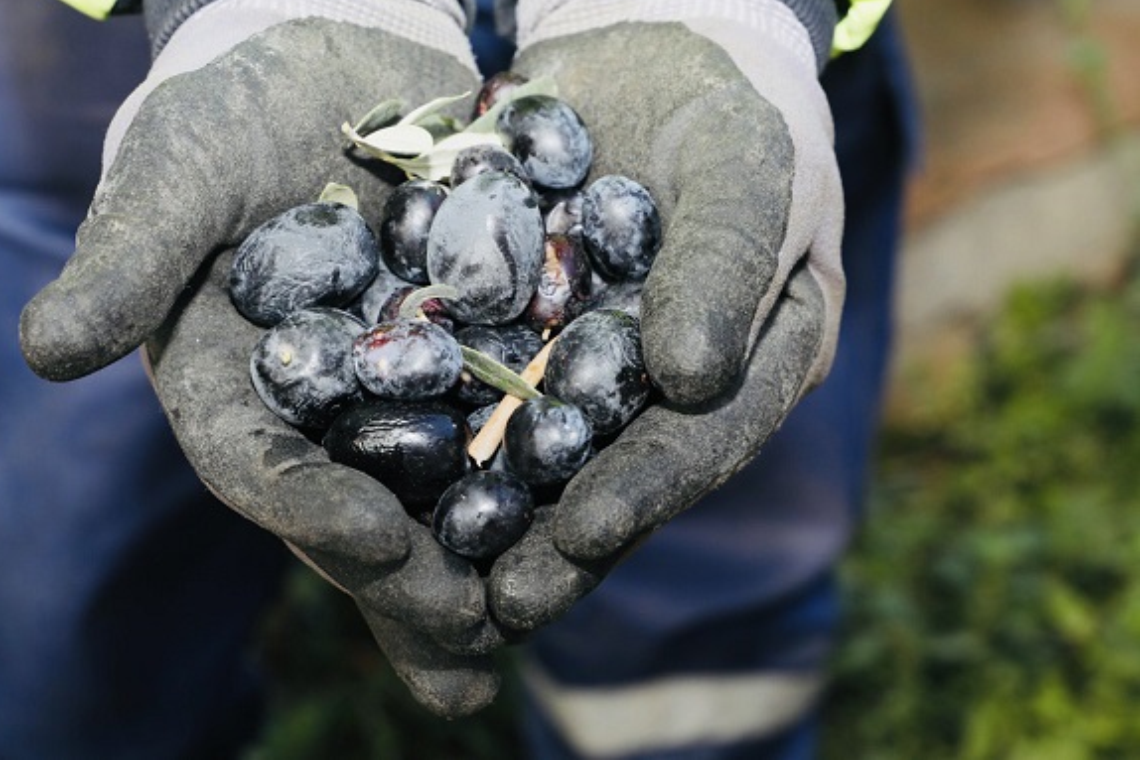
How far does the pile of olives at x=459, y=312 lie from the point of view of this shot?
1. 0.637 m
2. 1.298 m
1.
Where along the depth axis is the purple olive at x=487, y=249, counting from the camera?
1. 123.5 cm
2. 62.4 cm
2.
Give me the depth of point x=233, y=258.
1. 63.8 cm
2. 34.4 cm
1.
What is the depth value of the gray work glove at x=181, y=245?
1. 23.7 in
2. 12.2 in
1.
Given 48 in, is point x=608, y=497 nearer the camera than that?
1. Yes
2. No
1.
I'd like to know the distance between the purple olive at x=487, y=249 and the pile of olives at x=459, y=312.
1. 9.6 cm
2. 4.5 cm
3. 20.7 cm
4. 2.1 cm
4.
